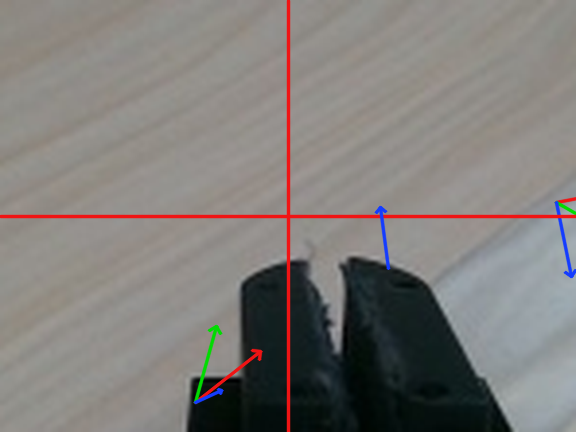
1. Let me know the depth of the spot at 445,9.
Approx. 273 millimetres
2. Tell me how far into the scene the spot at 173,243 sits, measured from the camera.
Approx. 210 millimetres
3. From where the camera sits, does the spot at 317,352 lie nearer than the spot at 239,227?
Yes
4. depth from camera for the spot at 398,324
Approx. 93 millimetres
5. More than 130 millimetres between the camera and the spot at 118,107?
Yes
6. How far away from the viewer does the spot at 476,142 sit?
Approx. 232 millimetres
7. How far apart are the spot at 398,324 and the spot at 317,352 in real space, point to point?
Approx. 11 millimetres
